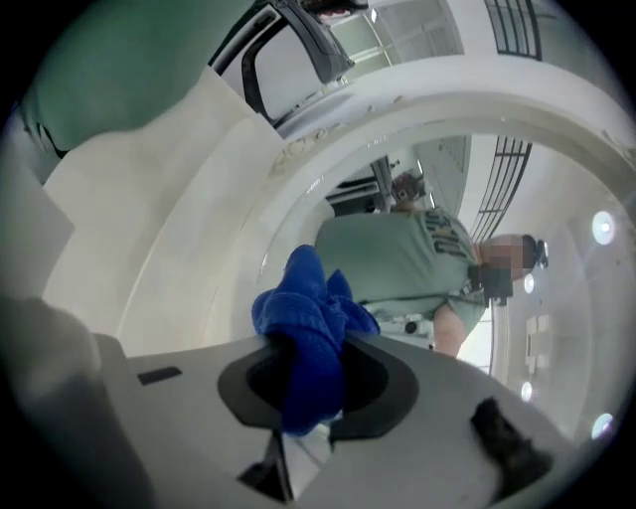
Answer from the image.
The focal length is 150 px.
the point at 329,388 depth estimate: 7 cm
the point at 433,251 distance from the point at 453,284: 14 cm
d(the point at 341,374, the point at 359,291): 51 cm
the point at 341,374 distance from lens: 8 cm
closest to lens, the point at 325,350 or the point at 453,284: The point at 325,350
